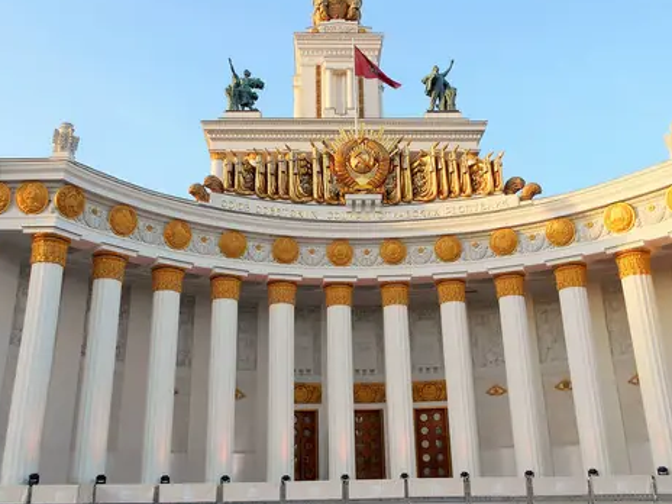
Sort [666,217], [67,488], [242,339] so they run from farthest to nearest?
[242,339] > [666,217] > [67,488]

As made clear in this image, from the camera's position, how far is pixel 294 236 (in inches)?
813

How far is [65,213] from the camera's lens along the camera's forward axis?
55.5 feet

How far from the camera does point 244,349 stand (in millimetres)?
21657

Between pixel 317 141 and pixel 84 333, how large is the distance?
38.5 ft

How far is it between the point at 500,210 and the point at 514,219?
50 centimetres

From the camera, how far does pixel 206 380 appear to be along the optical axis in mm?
20497

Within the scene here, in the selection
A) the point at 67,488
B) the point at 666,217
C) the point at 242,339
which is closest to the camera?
the point at 67,488

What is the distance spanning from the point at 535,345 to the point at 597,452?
4.63 m

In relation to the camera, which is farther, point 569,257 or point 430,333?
point 430,333

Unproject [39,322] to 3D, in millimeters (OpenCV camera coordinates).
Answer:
(-7075, 1674, 15929)

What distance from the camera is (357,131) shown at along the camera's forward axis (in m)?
23.3

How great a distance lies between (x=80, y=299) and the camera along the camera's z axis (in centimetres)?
1944

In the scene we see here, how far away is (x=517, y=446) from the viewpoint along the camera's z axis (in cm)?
1829

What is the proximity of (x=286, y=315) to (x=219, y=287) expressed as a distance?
2139 millimetres

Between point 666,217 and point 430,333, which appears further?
point 430,333

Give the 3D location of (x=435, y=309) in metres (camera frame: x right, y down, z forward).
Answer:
(3.40, 1.96, 22.94)

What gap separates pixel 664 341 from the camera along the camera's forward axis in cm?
1921

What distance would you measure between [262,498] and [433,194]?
11.2 metres

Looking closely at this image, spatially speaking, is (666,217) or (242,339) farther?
(242,339)

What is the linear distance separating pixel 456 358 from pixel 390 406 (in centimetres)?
236

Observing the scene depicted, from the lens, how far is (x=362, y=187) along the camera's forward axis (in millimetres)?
21914

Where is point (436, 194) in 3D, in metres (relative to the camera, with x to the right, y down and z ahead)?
(3.30, -1.88, 21.86)
